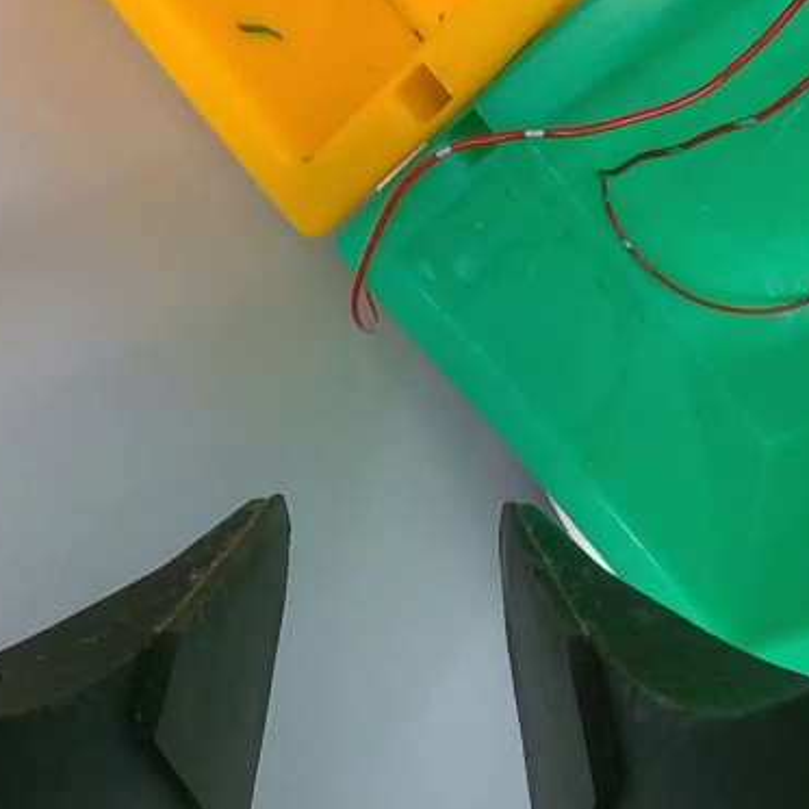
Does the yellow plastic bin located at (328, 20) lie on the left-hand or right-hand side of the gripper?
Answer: left
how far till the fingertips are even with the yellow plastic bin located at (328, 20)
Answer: ~9.1 cm
